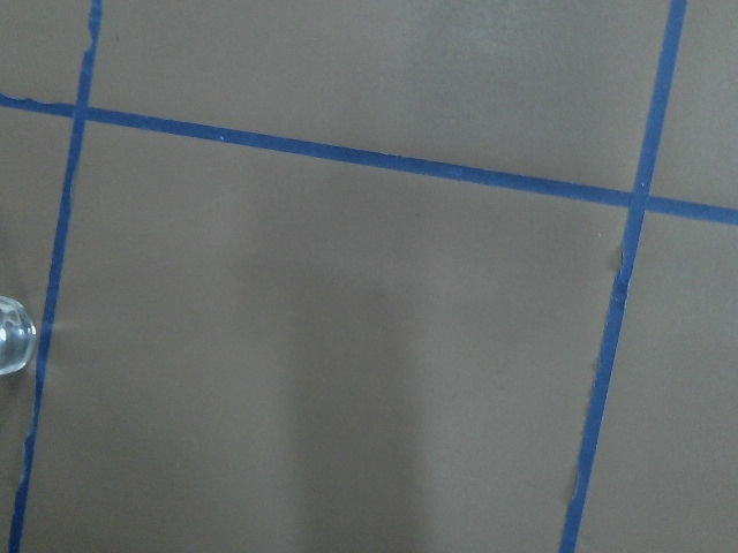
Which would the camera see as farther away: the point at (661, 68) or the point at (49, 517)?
the point at (49, 517)
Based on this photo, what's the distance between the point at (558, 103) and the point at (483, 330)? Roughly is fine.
16 centimetres
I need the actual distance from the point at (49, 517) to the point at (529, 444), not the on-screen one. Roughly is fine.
37 centimetres
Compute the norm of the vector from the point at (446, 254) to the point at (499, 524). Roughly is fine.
19 centimetres
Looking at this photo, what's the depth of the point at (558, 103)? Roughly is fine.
35 centimetres
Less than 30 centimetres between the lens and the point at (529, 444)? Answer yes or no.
no
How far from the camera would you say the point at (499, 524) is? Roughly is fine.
37 centimetres
